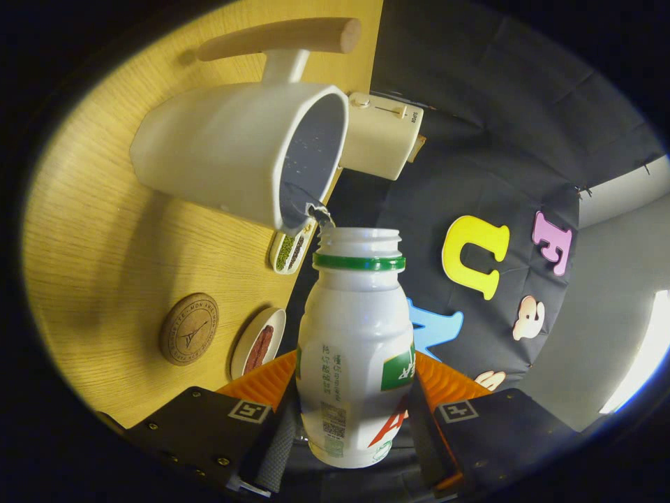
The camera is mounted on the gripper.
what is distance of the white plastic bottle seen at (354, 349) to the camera About 7.8 centimetres.
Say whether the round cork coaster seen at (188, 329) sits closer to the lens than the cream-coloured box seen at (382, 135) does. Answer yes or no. Yes
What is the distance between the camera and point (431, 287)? About 71.6 centimetres from the camera.
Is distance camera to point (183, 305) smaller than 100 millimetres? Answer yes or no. No
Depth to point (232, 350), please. About 30.7 centimetres.
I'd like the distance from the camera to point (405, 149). Close to 40.8 centimetres.
